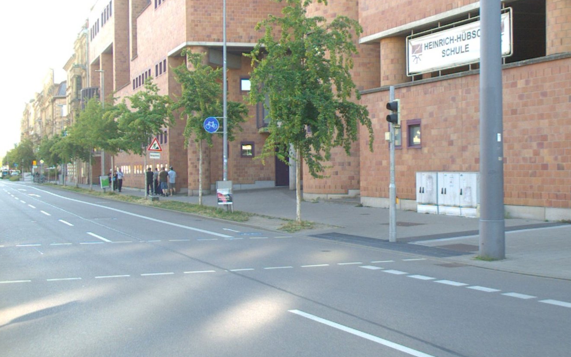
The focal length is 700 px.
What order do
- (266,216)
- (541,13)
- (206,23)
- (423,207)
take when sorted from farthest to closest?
(206,23)
(266,216)
(423,207)
(541,13)

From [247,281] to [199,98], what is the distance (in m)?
18.7

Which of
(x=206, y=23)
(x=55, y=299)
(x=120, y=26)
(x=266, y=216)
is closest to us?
(x=55, y=299)

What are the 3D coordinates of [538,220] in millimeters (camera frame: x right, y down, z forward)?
(7435, 1189, 20016)

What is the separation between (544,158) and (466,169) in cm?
344

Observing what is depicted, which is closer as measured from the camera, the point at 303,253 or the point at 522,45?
the point at 303,253

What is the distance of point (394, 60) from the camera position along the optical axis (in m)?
27.2

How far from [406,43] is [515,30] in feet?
13.5

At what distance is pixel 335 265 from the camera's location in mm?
13108

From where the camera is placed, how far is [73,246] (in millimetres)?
17540

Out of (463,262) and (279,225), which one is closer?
(463,262)

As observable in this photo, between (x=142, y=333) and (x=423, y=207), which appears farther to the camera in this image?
(x=423, y=207)

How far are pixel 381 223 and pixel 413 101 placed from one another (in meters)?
5.47

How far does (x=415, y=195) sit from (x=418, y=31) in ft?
18.8

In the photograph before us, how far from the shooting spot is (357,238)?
18.5m

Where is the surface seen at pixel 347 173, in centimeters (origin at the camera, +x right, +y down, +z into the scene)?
(280, -21, 3122)

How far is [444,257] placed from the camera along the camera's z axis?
45.6 feet

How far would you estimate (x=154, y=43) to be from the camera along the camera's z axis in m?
48.5

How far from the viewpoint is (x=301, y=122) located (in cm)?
2008

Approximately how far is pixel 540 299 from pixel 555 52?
12.4m

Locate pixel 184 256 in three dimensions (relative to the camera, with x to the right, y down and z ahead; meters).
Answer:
(-2.15, 1.59, 15.10)

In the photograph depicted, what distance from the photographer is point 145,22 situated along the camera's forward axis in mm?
51489

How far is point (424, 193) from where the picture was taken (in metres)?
24.2
